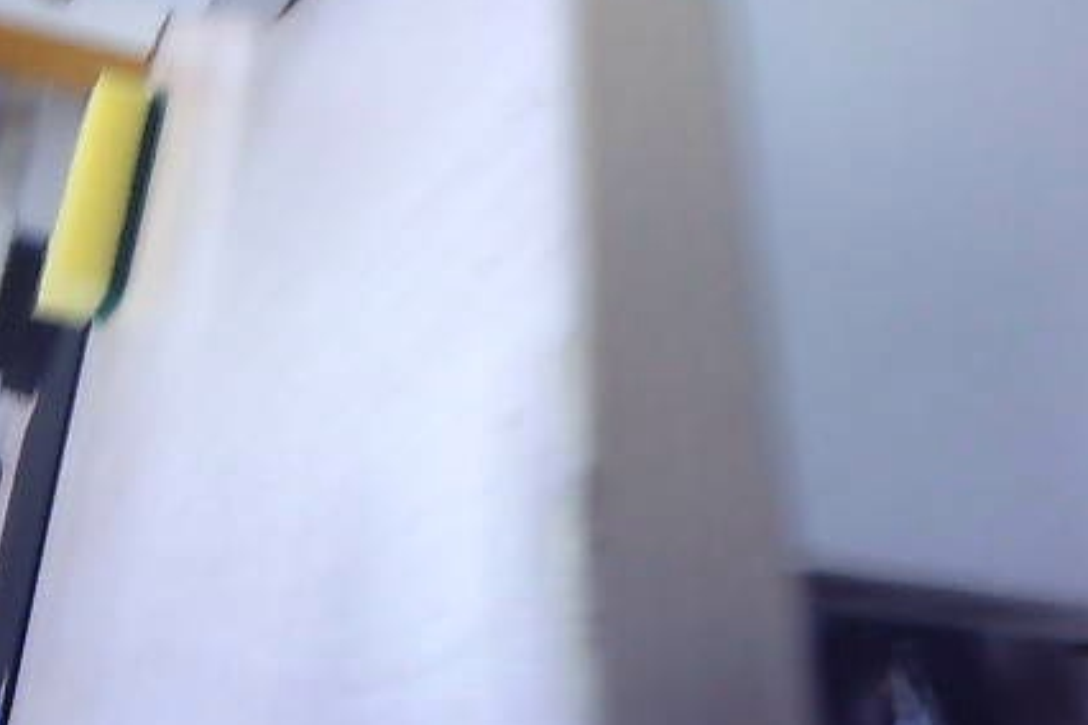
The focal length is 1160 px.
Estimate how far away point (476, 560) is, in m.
0.126
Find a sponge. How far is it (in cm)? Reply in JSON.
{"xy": [100, 210], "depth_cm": 52.7}
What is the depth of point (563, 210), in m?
0.126
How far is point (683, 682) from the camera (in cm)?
10.4
